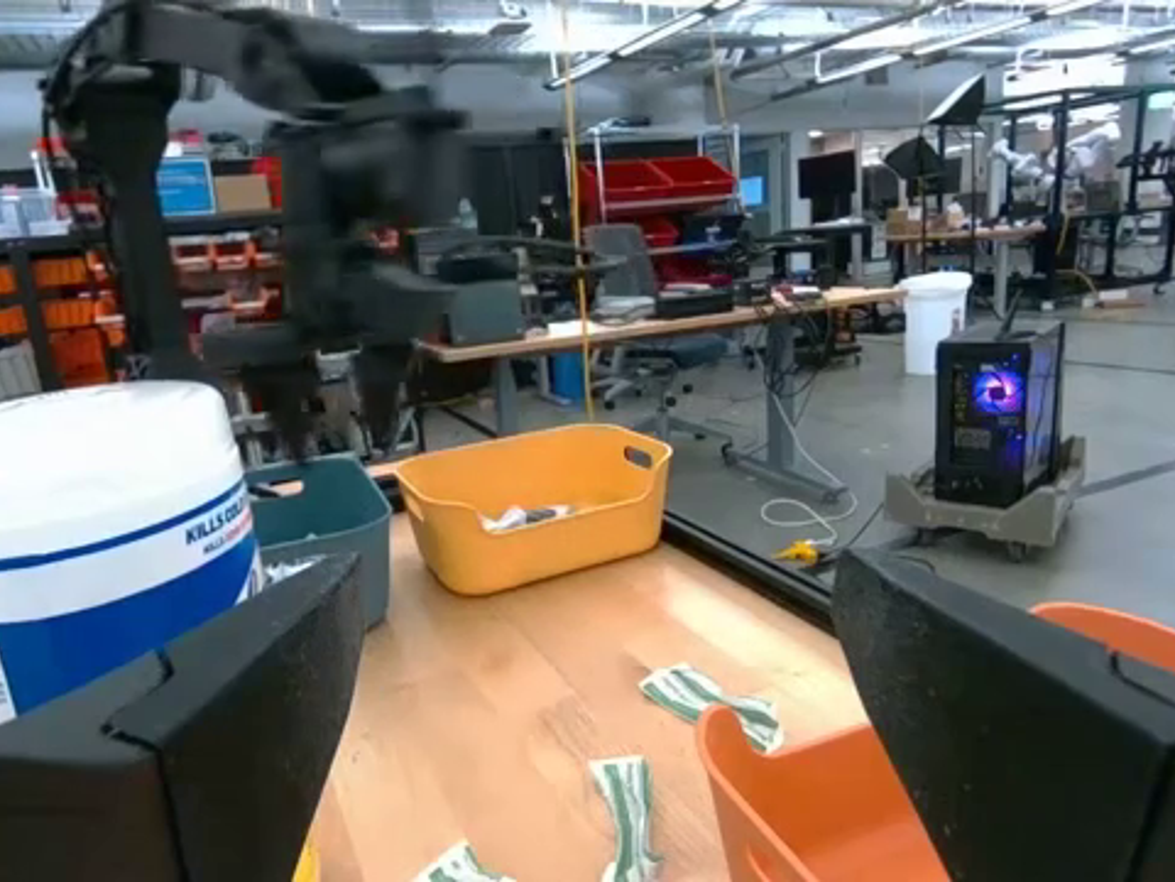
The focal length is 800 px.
Q1. If the robot was trying to centre the teal bin near (x=321, y=513), did its aim overshoot to the left?
A1. no

Q2. If one arm comes in from the left edge of the photo and another from the right, which arm is farther from the teal bin near (x=321, y=513), left or right?
A2. right

